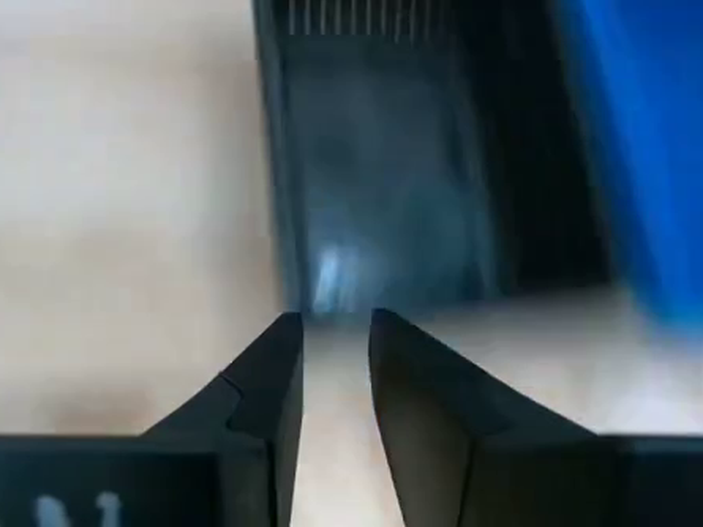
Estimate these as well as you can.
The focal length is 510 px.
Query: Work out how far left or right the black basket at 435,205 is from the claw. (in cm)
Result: 5.5 cm right.
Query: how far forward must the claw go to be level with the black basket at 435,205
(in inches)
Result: ~4.9 in.
